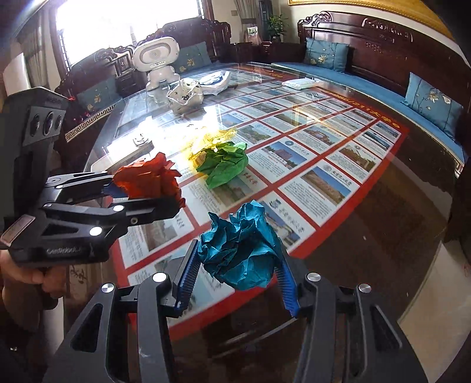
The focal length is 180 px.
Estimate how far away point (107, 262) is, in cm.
17.7
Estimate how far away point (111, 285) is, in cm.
6.4
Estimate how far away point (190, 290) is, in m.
0.085
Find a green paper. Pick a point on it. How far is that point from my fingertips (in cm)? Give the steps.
Where the fingertips would meet: pixel (235, 247), depth ≈ 12.9 cm
Green paper: pixel (224, 164), depth ≈ 22.2 cm
Forward = object depth − fingertip depth = 22.2 − 12.9 = 9.3 cm
Right of the fingertips ≈ -1.3 cm
Down from the fingertips ≈ -7.8 cm
Distance = √(forward² + right² + down²) = √(9.3² + (-1.3)² + (-7.8)²) = 12.2 cm
